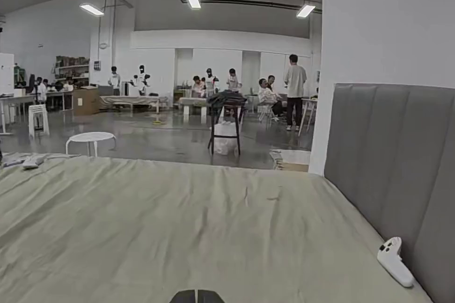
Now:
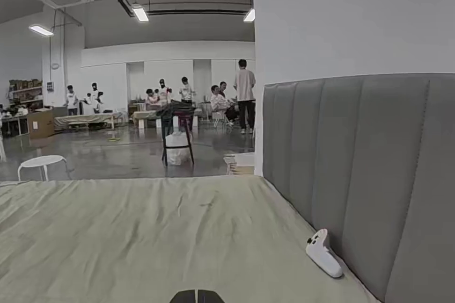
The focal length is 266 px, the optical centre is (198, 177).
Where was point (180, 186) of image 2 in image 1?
[242, 177]
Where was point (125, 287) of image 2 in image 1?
[202, 278]
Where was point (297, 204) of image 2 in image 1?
[364, 208]
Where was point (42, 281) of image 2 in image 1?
[107, 264]
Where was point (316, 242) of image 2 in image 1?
[389, 250]
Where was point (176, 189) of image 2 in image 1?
[239, 179]
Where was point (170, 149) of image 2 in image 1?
[218, 138]
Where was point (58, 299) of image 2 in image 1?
[127, 287]
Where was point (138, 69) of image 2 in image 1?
[187, 55]
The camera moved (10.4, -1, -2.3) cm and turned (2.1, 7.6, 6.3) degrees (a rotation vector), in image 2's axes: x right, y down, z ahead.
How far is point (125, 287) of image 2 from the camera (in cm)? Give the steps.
In image 1: (202, 278)
Lens distortion: too large to triangulate
Estimated depth ≈ 45.2 cm
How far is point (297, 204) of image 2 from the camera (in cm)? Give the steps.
In image 1: (364, 208)
Lens distortion: too large to triangulate
Estimated depth ≈ 75.1 cm
